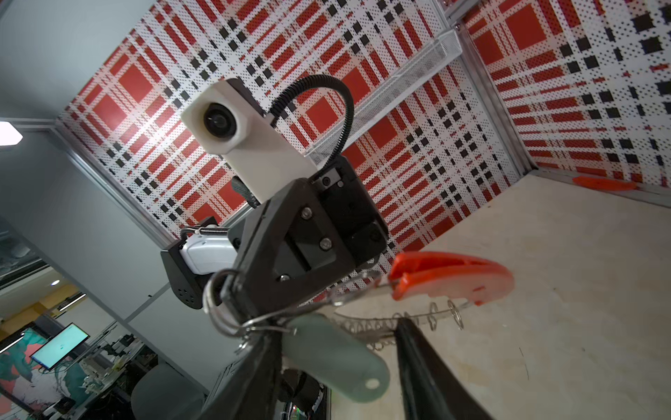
**Question:** Does the camera see the spot at pixel x=245, y=261 at a greater distance than the spot at pixel x=98, y=150? (Y/N)
**Answer:** N

**Question:** From this vantage point, how far off is the spot at pixel x=117, y=45?
**Answer:** 62.9 cm

**Question:** Camera distance of the spot at pixel x=416, y=227?
**Answer:** 78.3 cm

**Question:** The spot at pixel x=318, y=139 is how far from the camera?
**Answer:** 70.2 cm

**Question:** is the camera less than 9 cm away from the spot at pixel x=251, y=364
(Y/N)
**Answer:** Y

**Question:** The spot at pixel x=573, y=181 — depth?
**Answer:** 55.9 cm

